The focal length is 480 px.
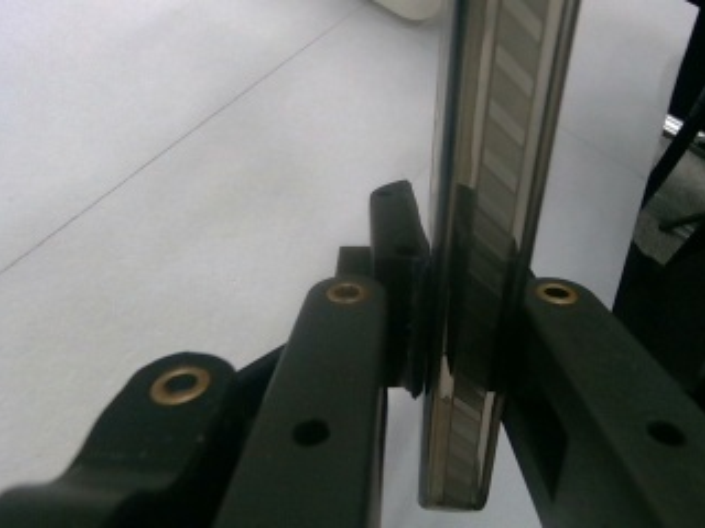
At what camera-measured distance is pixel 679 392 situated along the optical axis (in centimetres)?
5.6

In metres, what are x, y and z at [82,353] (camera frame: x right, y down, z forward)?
(-0.087, 0.029, 0.161)

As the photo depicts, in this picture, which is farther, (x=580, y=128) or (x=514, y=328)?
(x=580, y=128)

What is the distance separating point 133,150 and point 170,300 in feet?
0.238

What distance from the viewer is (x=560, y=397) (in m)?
0.063

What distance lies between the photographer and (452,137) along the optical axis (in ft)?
0.221

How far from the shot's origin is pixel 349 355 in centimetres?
6.6

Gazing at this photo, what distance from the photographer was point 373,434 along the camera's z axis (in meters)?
0.054

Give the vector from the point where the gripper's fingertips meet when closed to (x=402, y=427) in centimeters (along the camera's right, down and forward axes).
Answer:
(0.4, 6.2, 5.9)

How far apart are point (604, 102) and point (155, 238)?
27.6 cm

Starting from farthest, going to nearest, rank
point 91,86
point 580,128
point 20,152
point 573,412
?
point 580,128
point 91,86
point 20,152
point 573,412

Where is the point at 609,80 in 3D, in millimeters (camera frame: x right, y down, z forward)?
(173, -124, 308)

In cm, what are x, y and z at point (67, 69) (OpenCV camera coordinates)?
(-12.6, -8.7, 22.2)

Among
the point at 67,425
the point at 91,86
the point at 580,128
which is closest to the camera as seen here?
the point at 67,425

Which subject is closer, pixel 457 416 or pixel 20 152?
pixel 457 416

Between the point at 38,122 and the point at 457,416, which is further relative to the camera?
the point at 38,122

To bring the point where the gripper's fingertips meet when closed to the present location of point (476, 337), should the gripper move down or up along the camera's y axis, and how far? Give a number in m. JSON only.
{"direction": "down", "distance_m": 0.017}

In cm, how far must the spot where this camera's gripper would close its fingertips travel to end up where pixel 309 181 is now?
11.7

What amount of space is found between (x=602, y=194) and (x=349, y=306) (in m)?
0.222

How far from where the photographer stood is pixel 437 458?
0.093 m

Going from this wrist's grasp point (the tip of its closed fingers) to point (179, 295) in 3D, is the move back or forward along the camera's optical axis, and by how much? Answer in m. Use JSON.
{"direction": "forward", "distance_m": 0.070}

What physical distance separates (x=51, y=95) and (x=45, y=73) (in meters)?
0.014

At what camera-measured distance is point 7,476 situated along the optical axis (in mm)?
141

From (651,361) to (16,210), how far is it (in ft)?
0.673

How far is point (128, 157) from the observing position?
0.204 meters

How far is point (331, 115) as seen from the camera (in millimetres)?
239

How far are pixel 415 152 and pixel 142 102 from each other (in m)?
0.127
